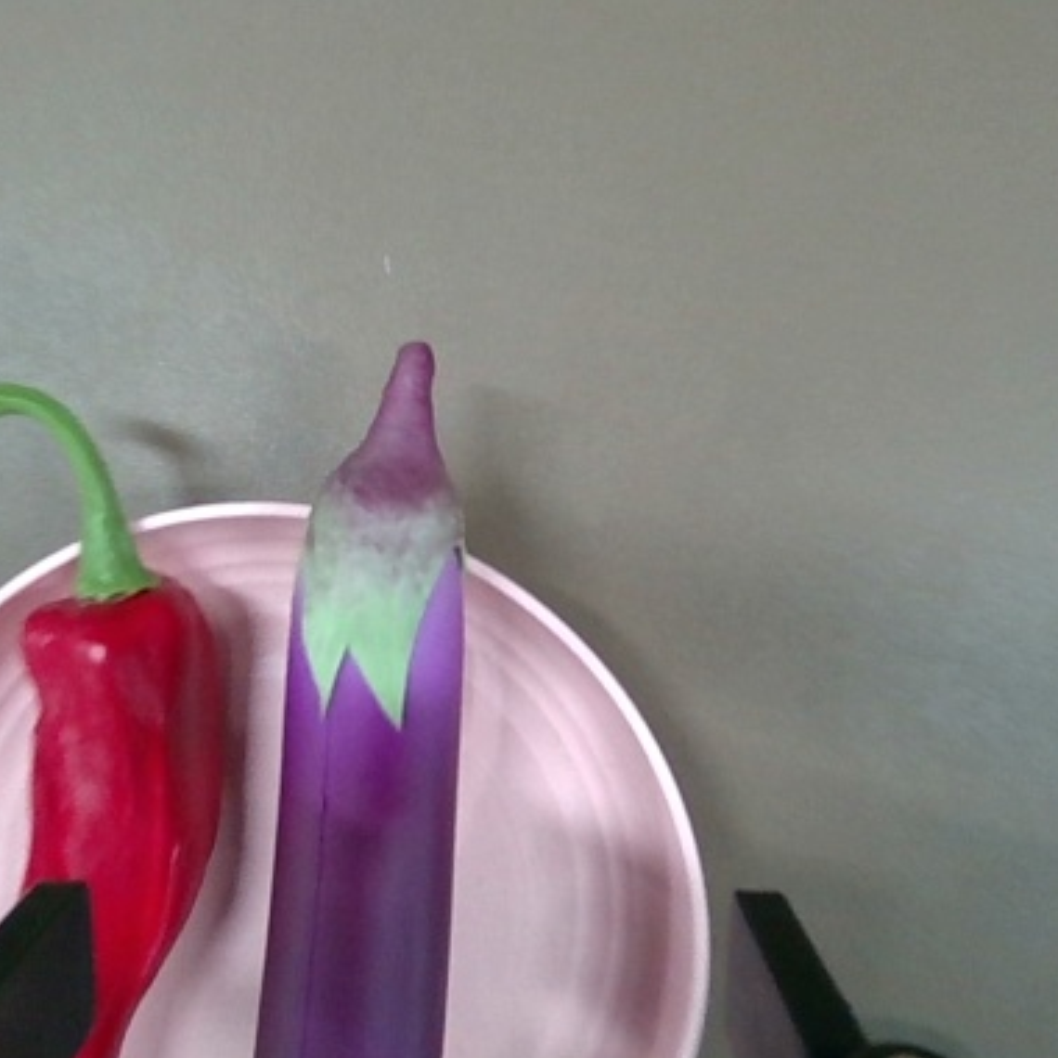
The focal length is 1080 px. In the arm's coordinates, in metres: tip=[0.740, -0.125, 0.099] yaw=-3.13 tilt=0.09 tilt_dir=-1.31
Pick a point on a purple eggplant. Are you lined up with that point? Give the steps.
Purple eggplant: pixel (371, 842)
Where the gripper would land: (432, 862)
Gap right in the picture ≈ -0.011 m
Gap up in the picture ≈ 0.005 m
Picture right, in the arm's axes = (cos(yaw), sin(yaw)) = (cos(-3.13), sin(-3.13)) = (-1.000, -0.012)
Picture up, in the arm's axes = (-sin(yaw), cos(yaw)) = (0.012, -1.000)
Move = gap right × picture right + gap up × picture up = -0.011 × (-1.000, -0.012) + 0.005 × (0.012, -1.000) = (0.011, -0.005) m
New position = tip + move = (0.740, -0.125) + (0.011, -0.005) = (0.751, -0.130) m
Length of the move = √(0.011² + (-0.005)²) = 0.012 m
Lined up (within 0.02 m)? 0.012 < 0.02, so yes
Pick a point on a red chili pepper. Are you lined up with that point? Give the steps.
Red chili pepper: pixel (123, 755)
Where the gripper would land: (432, 862)
Gap right in the picture ≈ -0.065 m
Gap up in the picture ≈ 0.019 m
Picture right, in the arm's axes = (cos(yaw), sin(yaw)) = (cos(-3.13), sin(-3.13)) = (-1.000, -0.012)
Picture up, in the arm's axes = (-sin(yaw), cos(yaw)) = (0.012, -1.000)
Move = gap right × picture right + gap up × picture up = -0.065 × (-1.000, -0.012) + 0.019 × (0.012, -1.000) = (0.065, -0.018) m
New position = tip + move = (0.740, -0.125) + (0.065, -0.018) = (0.805, -0.143) m
Length of the move = √(0.065² + (-0.018)²) = 0.067 m
Lined up (within 0.02 m)? 0.067 ≥ 0.02, so no
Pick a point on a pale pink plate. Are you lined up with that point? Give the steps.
Pale pink plate: pixel (569, 783)
Where the gripper would land: (432, 862)
Gap right in the picture ≈ 0.029 m
Gap up in the picture ≈ 0.005 m
Picture right, in the arm's axes = (cos(yaw), sin(yaw)) = (cos(-3.13), sin(-3.13)) = (-1.000, -0.012)
Picture up, in the arm's axes = (-sin(yaw), cos(yaw)) = (0.012, -1.000)
Move = gap right × picture right + gap up × picture up = 0.029 × (-1.000, -0.012) + 0.005 × (0.012, -1.000) = (-0.029, -0.005) m
New position = tip + move = (0.740, -0.125) + (-0.029, -0.005) = (0.711, -0.130) m
Length of the move = √((-0.029)² + (-0.005)²) = 0.029 m
Lined up (within 0.02 m)? 0.029 ≥ 0.02, so no
